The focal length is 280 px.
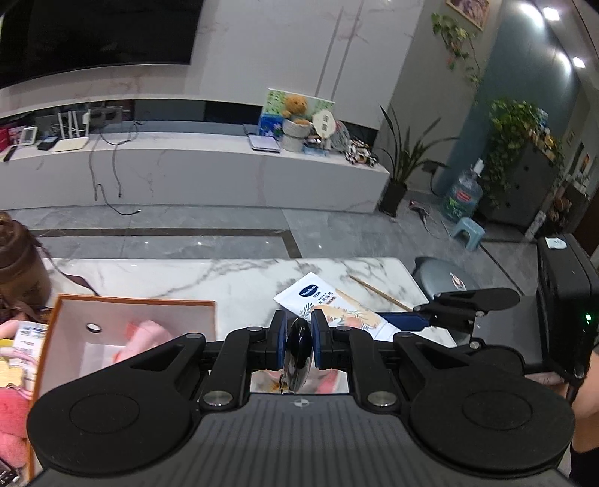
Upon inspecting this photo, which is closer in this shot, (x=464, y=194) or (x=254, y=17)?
(x=254, y=17)

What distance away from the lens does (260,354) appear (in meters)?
0.092

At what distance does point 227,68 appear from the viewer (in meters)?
1.152

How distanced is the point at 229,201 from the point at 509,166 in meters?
2.214

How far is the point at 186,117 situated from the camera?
51.25 inches

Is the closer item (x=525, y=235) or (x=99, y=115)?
(x=99, y=115)

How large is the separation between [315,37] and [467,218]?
1639 millimetres

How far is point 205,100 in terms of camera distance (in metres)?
1.268

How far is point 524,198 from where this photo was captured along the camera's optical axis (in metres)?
2.138

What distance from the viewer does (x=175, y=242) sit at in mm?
1114

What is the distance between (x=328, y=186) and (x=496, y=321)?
55.55 inches

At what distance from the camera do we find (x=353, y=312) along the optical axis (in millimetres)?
241

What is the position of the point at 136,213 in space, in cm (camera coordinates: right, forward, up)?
(-79.8, 118.1, 17.8)

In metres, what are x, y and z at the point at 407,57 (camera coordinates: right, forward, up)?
(0.647, 1.321, 1.173)

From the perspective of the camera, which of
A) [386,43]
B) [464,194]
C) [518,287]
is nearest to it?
[386,43]

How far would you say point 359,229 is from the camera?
157.0cm

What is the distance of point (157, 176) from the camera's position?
1171mm

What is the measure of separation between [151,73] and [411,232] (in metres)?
1.786

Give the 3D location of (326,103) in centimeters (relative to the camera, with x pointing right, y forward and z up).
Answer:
(14.3, 141.6, 82.0)

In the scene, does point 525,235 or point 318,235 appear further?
point 525,235

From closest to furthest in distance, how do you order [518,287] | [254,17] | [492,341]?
1. [492,341]
2. [254,17]
3. [518,287]

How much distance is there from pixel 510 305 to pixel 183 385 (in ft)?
0.755

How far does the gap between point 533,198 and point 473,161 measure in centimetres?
103.7
